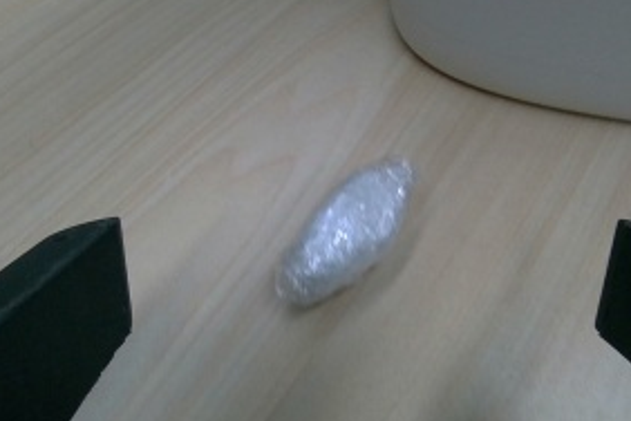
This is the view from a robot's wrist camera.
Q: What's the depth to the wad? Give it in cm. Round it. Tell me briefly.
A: Roughly 14cm.
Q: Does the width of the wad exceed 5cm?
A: No.
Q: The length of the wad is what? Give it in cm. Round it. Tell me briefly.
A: 6cm or so.
